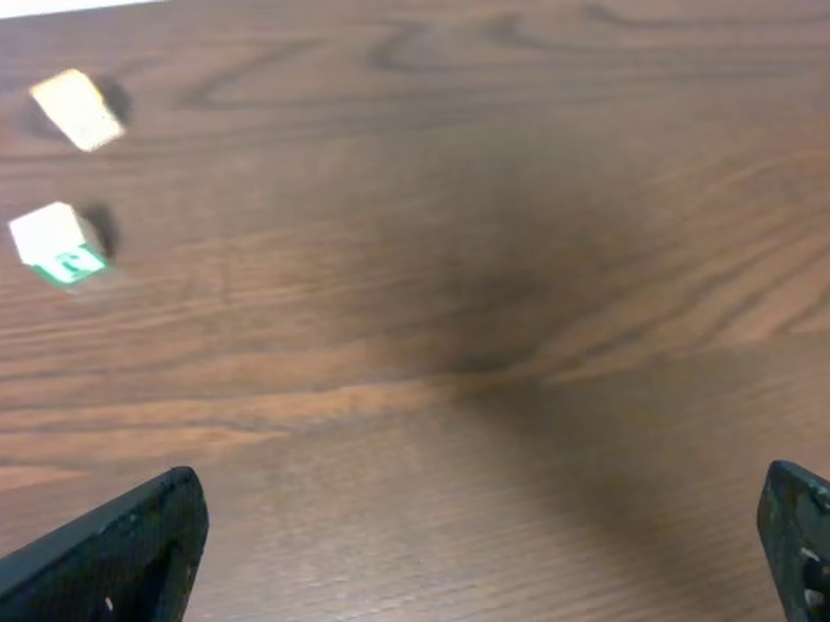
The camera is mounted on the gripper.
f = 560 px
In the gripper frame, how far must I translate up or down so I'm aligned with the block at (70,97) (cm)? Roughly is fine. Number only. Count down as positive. -5
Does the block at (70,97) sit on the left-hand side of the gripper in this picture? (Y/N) Y
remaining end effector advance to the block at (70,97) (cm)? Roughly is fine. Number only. 29
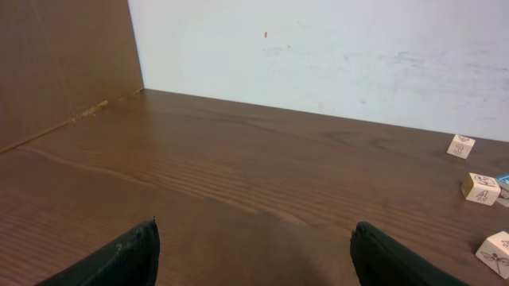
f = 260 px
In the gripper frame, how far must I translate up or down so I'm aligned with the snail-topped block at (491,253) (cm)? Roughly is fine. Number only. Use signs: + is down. +15
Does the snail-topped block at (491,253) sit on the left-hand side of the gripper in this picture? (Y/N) N
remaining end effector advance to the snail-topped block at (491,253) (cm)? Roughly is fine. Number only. 12
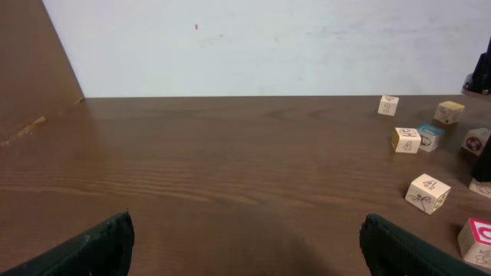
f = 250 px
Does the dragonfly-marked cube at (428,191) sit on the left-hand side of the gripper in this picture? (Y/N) N
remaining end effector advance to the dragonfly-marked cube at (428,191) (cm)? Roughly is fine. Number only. 16
